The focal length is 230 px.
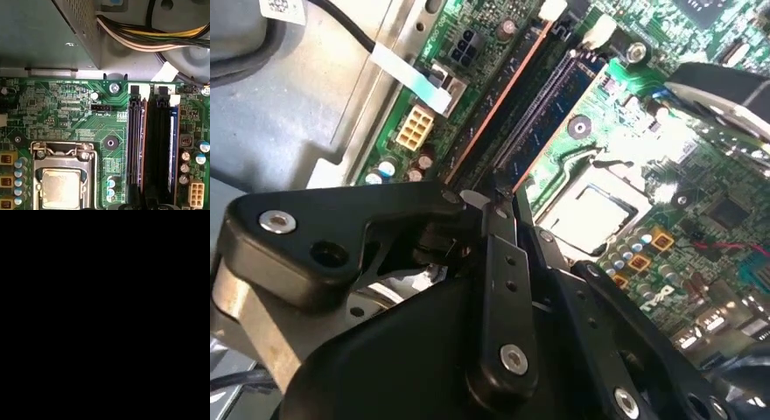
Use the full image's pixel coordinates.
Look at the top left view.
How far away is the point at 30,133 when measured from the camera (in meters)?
0.19

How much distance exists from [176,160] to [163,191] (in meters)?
0.03

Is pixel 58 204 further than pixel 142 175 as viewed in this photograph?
Yes

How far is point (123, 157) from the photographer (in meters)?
0.18

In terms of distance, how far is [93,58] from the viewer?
0.16m

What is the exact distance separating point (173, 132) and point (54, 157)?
3.70 inches

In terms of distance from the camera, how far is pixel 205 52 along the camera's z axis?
0.625ft

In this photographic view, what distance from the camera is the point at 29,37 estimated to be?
11.2 cm

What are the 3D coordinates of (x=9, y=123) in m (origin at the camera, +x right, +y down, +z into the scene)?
(-0.077, 0.015, 0.192)

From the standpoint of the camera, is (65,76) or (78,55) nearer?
(78,55)

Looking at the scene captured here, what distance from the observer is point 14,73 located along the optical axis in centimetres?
19.8

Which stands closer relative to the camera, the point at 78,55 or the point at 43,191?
the point at 78,55

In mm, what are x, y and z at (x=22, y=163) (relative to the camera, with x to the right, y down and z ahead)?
(-65, 47, 187)

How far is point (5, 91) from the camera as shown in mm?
181

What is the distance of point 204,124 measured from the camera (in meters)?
0.18

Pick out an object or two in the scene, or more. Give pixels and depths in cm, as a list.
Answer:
- processor socket (61, 190): 18.3 cm
- darker stick (142, 148): 15.5 cm
- power supply box (5, 19): 9.0 cm

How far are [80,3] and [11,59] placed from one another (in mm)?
75

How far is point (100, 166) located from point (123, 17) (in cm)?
12.2
